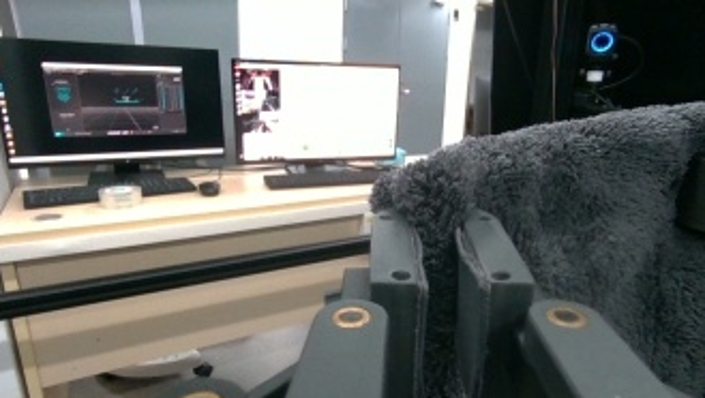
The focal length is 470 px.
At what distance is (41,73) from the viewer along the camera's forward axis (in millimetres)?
1374

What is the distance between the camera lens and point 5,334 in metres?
1.09

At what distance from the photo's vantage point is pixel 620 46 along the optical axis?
49.57 inches

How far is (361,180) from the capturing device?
5.362ft

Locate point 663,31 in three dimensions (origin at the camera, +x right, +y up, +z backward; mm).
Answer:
(798, 432, -1150)

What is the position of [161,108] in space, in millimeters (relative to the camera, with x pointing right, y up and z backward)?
(-597, 285, -1511)

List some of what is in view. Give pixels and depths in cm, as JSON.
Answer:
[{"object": "fluffy fabric", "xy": [575, 227], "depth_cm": 13.8}, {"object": "desk", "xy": [174, 212], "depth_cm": 124.6}]

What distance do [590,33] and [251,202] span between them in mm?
1076

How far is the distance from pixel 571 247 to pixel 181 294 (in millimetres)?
1302

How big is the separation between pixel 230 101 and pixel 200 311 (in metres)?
0.72

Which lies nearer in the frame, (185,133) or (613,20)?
(613,20)

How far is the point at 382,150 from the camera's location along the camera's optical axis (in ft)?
5.95

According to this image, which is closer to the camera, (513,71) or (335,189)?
(513,71)

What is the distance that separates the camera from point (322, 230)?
4.587 ft

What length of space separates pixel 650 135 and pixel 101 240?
1.20 m

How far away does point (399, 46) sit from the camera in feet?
15.39

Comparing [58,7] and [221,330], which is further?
[58,7]

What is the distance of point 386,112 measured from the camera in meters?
1.77
